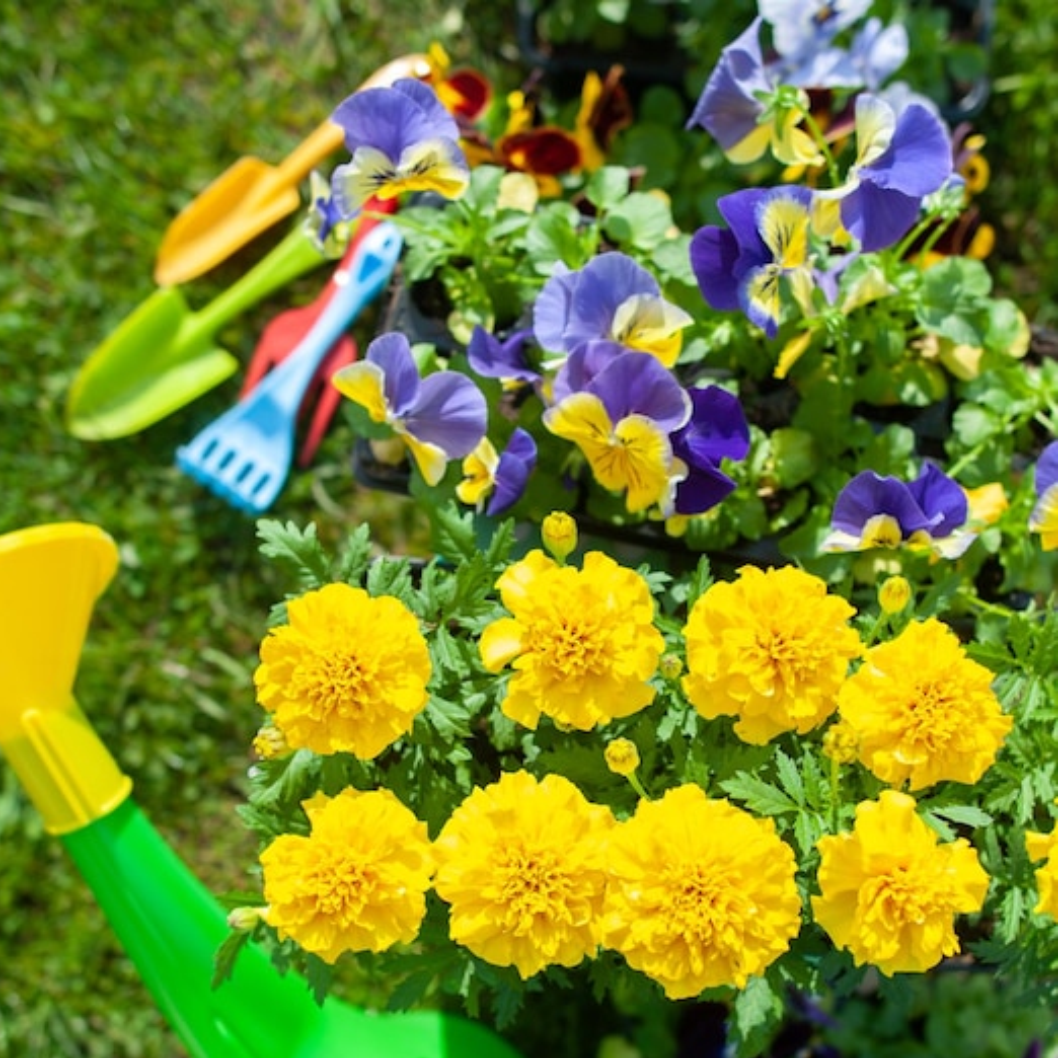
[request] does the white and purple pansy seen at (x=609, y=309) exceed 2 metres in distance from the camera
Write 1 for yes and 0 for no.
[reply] 0
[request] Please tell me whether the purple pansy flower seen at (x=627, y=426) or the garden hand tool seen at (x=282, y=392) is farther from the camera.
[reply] The garden hand tool
